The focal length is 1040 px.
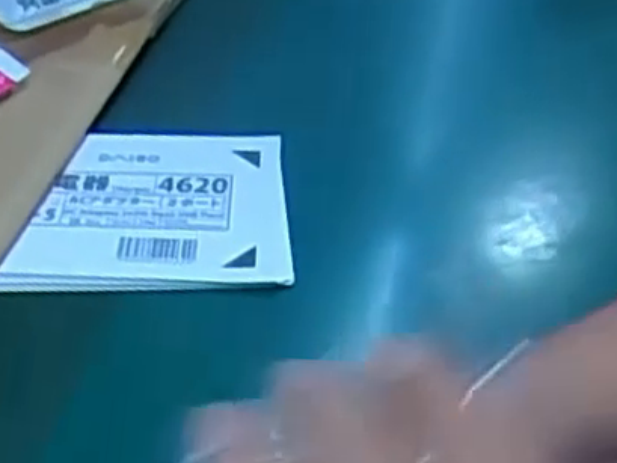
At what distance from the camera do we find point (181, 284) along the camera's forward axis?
0.444 meters

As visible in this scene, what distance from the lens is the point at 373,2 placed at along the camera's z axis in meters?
0.797

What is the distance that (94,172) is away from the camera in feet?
1.637

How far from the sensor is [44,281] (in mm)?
439

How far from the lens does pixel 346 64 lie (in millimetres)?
868

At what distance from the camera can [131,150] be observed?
0.512 meters

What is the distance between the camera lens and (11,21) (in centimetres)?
56.3

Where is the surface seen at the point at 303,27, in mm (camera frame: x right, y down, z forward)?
(-6, -157, 813)

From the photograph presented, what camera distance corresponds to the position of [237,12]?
2.440ft

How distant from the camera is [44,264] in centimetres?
44.2
